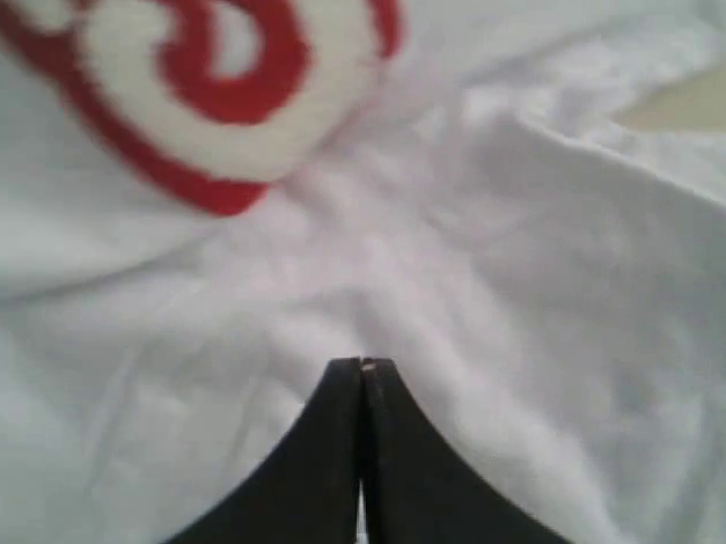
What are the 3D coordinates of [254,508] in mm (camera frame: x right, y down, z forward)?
(-13, 27, 67)

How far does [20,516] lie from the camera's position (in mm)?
187

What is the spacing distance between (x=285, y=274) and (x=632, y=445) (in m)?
0.125

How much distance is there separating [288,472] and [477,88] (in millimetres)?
141

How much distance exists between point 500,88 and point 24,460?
0.632ft

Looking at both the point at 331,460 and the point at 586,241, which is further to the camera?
the point at 586,241

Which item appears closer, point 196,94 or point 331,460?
point 331,460

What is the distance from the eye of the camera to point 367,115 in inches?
7.07

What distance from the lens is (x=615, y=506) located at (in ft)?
0.625

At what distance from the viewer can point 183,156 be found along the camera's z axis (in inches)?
7.04

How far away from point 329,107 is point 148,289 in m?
0.082

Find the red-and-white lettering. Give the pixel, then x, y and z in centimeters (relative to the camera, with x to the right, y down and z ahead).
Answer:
(220, 82), at (-4.5, -5.9, 17.7)

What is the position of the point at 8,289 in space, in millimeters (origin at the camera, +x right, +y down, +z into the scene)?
(-112, 6, 182)

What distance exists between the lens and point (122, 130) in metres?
0.178

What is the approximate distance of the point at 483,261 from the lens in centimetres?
18.4

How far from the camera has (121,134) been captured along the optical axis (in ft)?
0.583

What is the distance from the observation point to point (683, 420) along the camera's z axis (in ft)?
0.620
